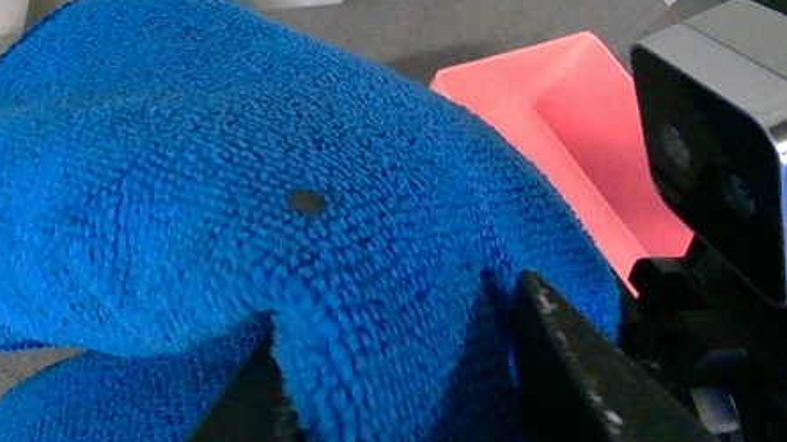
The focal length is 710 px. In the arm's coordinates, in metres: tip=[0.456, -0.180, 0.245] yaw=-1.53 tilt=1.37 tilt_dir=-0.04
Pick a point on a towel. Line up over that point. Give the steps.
Towel: pixel (172, 174)
Where the gripper would land: (414, 298)
Offset right in the image ≈ -0.038 m
Offset up in the image ≈ 0.001 m
Image right, in the arm's axes = (cos(yaw), sin(yaw)) = (cos(-1.53), sin(-1.53)) = (0.041, -0.999)
Image up, in the arm's axes = (-sin(yaw), cos(yaw)) = (0.999, 0.041)
Move = offset right * image right + offset up * image up = -0.038 * (0.041, -0.999) + 0.001 * (0.999, 0.041) = (-0.001, 0.038) m
Target = tip + move = (0.456, -0.180) + (-0.001, 0.038) = (0.455, -0.142) m
Distance to move = sqrt((-0.001)^2 + 0.038^2) = 0.038 m
Lined up to begin with (within 0.02 m)? 0.038 >= 0.02, so no
